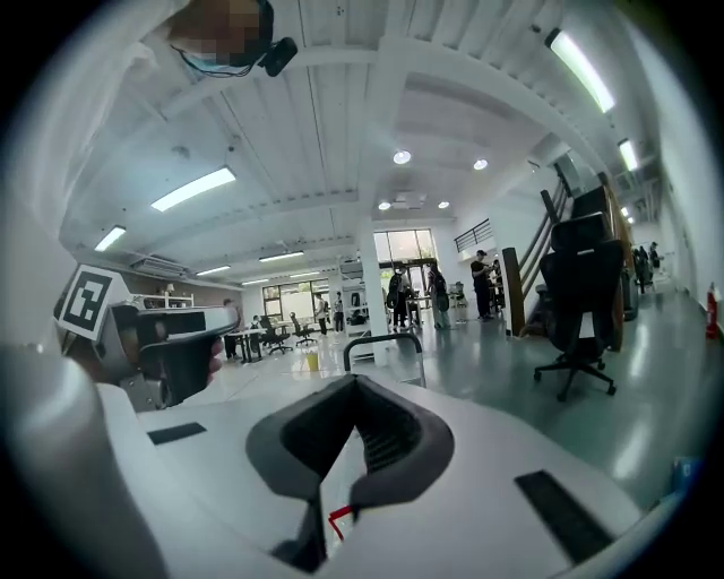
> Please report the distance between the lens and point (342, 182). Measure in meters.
2.213 m, roughly.
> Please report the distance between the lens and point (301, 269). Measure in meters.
4.156 m, roughly.
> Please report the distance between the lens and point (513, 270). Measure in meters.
1.932 m, roughly.
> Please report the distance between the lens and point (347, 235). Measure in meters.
4.043 m, roughly.
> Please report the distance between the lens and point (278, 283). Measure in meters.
4.291 m, roughly.
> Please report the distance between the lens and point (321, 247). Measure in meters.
3.996 m, roughly.
